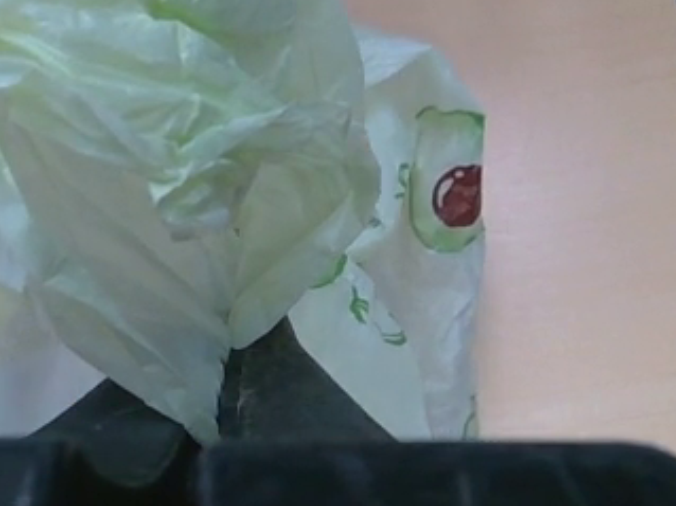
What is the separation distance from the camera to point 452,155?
28.7 centimetres

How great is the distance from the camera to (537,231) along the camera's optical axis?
1.226 feet

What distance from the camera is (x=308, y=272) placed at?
113 mm

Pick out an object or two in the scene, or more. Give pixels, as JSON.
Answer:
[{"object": "bag", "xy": [149, 81]}]

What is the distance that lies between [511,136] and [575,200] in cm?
4.0

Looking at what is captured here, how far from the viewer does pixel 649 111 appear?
0.386 metres

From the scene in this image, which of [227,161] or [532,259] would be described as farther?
[532,259]

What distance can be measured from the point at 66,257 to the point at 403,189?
0.204 m

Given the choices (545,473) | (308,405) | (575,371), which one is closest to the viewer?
(545,473)

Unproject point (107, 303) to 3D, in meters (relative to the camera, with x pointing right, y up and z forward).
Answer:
(-0.026, -0.006, 0.094)

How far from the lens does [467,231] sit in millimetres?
297

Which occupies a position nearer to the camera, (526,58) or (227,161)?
(227,161)

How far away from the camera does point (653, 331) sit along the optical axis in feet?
1.204

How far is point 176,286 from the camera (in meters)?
0.099

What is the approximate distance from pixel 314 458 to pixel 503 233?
0.347 metres

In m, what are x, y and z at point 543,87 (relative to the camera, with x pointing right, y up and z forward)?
(0.094, 0.077, 0.386)

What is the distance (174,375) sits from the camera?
9.4 cm

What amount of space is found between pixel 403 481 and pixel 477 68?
14.62 inches
